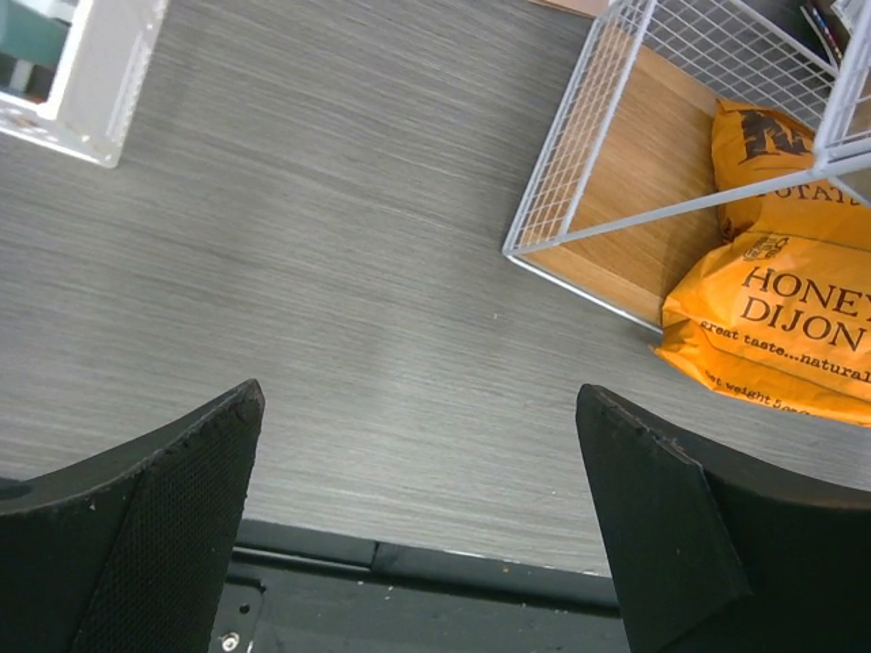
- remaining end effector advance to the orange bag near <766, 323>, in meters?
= 0.166
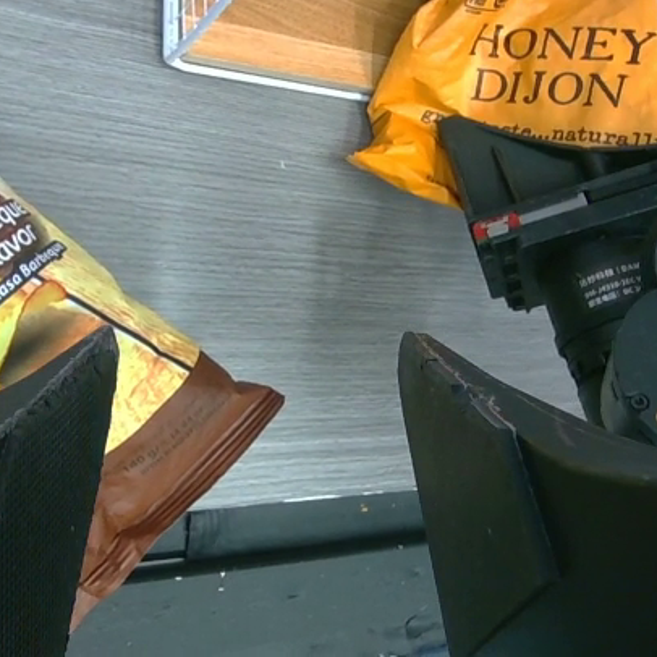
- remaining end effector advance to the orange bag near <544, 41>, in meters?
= 0.201
